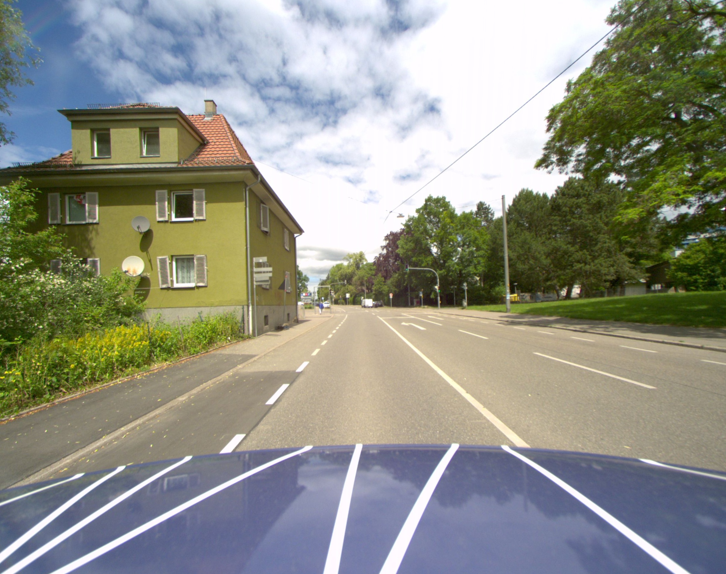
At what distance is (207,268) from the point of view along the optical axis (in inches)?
459

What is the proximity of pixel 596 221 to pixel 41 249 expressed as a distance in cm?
4348

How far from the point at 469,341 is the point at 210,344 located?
917 centimetres

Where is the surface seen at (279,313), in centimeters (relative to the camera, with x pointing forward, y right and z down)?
(1604, -477, 150)

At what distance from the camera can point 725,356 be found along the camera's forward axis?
23.7 ft

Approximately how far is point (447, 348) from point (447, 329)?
5.70m

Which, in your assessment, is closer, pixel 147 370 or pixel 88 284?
pixel 147 370

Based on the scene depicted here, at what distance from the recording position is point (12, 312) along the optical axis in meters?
4.73

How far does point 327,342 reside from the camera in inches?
449

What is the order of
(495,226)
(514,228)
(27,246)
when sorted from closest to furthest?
(27,246)
(514,228)
(495,226)

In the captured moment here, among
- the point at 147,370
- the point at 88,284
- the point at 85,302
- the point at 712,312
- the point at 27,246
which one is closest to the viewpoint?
the point at 27,246

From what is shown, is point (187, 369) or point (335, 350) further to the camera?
point (335, 350)

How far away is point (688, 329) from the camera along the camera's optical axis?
36.2 feet

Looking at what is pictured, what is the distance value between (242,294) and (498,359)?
9.60m

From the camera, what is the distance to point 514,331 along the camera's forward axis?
528 inches

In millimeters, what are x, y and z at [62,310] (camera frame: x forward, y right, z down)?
(7637, -8192, 651)

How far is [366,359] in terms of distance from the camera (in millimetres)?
7840

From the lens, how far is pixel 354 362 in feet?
24.9

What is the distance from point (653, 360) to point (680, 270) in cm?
2765

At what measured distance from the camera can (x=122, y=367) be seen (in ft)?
19.1

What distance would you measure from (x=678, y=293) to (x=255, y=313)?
32901 millimetres

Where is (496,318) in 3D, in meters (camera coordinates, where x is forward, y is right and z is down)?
(20.57, 9.62, 2.30)

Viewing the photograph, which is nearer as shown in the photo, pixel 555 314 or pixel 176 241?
pixel 176 241
